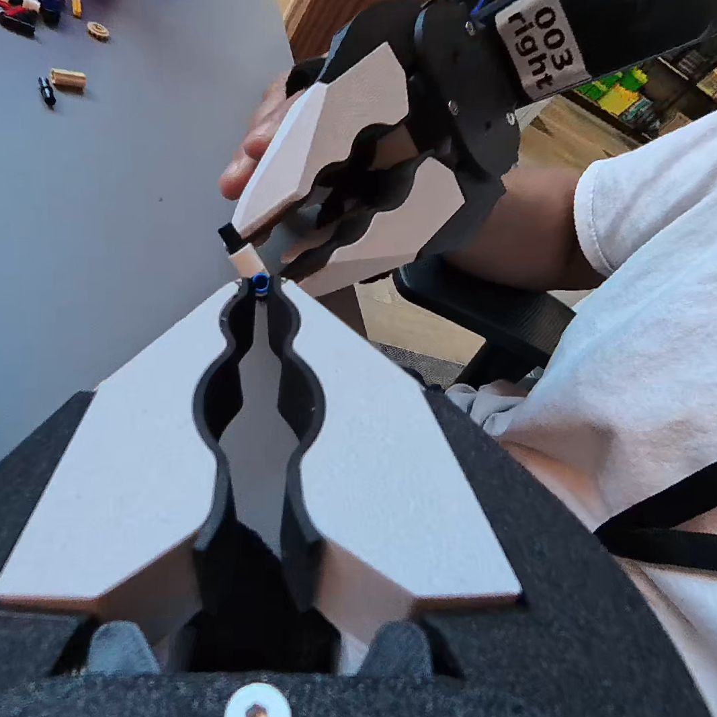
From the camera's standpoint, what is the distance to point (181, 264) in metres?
0.233

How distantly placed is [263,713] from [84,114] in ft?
0.931

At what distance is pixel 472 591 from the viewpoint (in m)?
0.069

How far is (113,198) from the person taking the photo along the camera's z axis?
0.230 metres

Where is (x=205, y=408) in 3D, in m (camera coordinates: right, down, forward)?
(-0.028, 0.009, 0.092)

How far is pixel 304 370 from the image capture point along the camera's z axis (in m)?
0.102

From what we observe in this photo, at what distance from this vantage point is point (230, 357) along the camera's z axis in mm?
103

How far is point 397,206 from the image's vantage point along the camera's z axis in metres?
0.192

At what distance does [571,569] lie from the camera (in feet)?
0.242

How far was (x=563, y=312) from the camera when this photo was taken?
52.2 centimetres

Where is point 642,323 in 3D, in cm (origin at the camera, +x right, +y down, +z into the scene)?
(15.0, -2.0, 33.0)

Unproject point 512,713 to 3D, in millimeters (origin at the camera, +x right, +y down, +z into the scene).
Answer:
(13, 33, 55)

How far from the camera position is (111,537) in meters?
0.066
